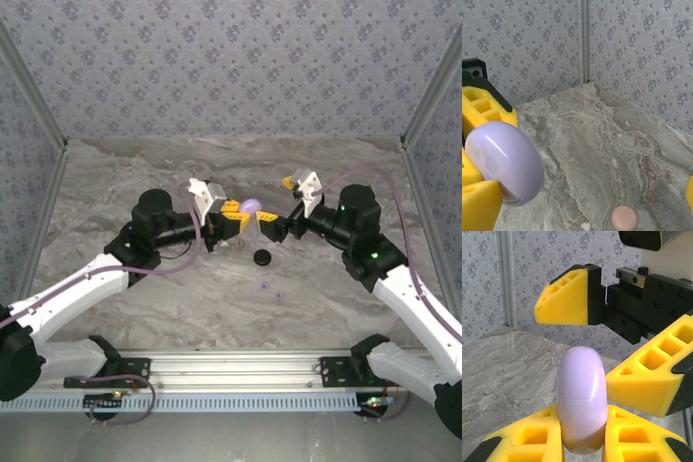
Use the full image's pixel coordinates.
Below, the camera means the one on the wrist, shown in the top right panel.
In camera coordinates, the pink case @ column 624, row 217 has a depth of 362 millimetres.
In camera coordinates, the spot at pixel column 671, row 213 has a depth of 377 millimetres.
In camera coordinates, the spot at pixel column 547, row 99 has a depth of 783 millimetres.
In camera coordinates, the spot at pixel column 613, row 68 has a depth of 782 millimetres.
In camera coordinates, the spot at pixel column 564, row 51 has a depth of 833 millimetres.
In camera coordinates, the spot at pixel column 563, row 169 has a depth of 489 millimetres.
